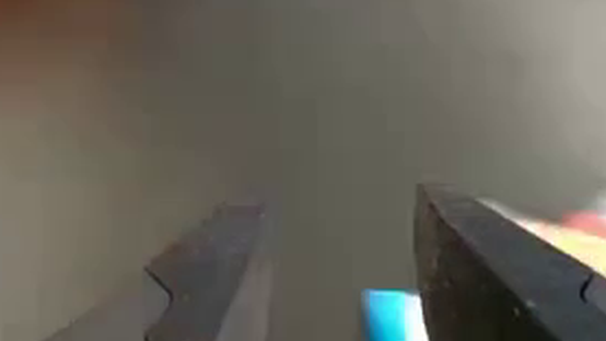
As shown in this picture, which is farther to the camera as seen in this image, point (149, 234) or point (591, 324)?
point (149, 234)

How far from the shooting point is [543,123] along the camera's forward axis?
0.276m

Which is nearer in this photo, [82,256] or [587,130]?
[82,256]

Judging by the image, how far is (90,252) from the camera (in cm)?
22.3

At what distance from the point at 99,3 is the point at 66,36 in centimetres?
1.7

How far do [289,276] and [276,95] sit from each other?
63 millimetres

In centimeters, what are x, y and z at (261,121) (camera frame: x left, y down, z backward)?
(1.5, -1.8, -24.8)

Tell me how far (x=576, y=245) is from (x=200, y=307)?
214 mm

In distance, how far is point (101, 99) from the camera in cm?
23.6

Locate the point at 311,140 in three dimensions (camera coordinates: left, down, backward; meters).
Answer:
(-0.003, -0.011, -0.251)

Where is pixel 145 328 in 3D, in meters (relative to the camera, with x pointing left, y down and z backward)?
(0.014, 0.014, -0.064)

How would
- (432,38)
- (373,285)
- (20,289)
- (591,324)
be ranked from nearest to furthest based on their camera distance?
(591,324) → (20,289) → (373,285) → (432,38)

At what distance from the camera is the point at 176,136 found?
0.239m

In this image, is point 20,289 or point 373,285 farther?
point 373,285

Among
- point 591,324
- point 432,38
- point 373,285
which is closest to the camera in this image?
point 591,324

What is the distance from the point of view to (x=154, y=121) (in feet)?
0.783

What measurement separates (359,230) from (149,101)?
0.084 meters

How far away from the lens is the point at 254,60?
25.3 cm

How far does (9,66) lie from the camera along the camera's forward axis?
9.08 inches

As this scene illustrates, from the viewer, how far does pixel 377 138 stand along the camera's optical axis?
0.845 feet

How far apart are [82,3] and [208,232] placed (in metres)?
0.182

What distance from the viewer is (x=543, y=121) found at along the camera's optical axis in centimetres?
27.7

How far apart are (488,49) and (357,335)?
0.122 metres
